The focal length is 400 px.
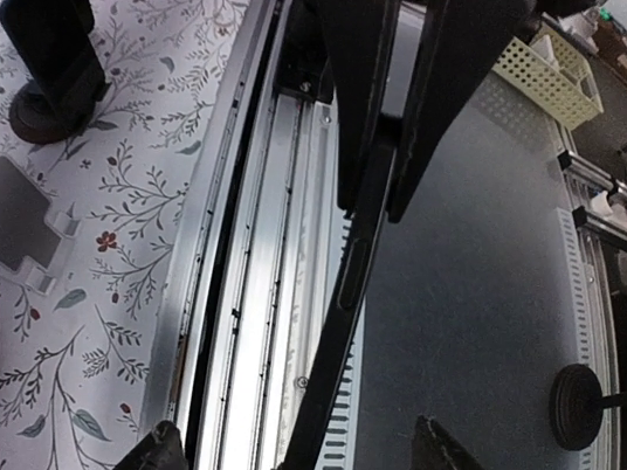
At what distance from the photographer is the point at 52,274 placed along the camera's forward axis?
0.859 feet

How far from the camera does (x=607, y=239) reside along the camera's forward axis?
21.85 inches

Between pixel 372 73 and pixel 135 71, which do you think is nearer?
pixel 372 73

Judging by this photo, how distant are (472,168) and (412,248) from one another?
0.556 feet

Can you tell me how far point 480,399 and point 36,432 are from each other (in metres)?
0.40

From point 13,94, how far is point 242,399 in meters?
0.38

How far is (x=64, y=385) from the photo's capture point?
0.25 meters

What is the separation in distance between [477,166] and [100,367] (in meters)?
0.48

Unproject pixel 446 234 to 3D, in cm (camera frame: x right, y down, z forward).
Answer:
(14.7, -0.1, 42.6)

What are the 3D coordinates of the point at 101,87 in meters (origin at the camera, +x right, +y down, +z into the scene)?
(-0.204, -0.145, 0.332)

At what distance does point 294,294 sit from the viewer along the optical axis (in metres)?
0.34

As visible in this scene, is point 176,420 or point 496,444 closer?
point 176,420

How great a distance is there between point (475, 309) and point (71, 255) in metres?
0.39

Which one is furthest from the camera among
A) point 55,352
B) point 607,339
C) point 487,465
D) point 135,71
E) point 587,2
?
point 607,339

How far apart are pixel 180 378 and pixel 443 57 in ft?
0.92

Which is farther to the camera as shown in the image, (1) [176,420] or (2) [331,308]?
(1) [176,420]

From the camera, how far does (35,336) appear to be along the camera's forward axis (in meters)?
0.25

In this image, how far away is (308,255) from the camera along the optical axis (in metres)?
0.36

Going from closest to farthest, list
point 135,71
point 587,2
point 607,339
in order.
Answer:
point 587,2, point 135,71, point 607,339

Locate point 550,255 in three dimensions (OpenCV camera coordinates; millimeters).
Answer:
(326, 27, 485)

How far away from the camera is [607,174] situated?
60.5 cm

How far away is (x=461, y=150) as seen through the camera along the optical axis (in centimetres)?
49.6

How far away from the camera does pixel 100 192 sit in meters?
0.31
